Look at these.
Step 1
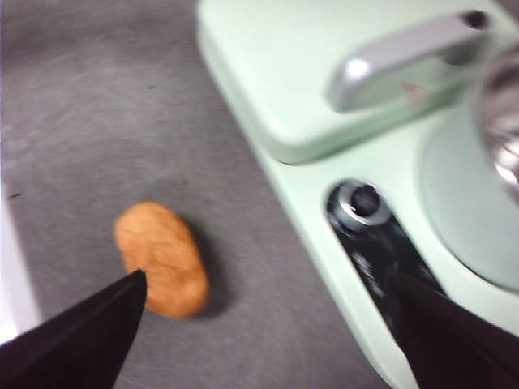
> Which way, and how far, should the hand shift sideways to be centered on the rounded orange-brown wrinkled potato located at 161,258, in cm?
Left by 7.3 cm.
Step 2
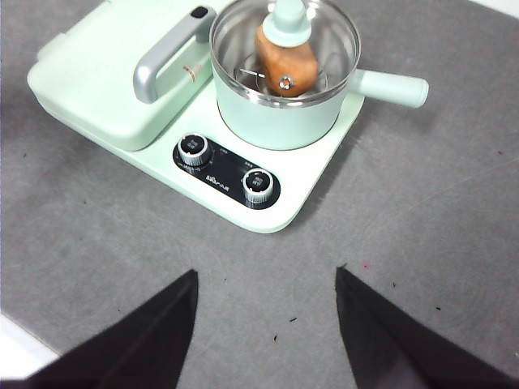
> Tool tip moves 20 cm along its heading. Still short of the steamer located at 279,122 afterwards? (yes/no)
Yes.
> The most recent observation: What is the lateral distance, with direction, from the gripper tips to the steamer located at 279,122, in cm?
Right by 1.4 cm.
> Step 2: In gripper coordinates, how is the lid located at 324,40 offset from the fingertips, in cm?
Right by 6.7 cm; up by 8.3 cm; forward by 34.8 cm.
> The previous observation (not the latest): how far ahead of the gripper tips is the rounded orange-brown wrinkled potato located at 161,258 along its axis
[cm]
11.6 cm.
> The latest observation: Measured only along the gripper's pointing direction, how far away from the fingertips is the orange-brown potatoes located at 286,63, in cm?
30.0 cm.
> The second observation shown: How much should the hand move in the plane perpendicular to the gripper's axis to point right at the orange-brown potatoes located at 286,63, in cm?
Right by 2.1 cm; up by 6.0 cm.
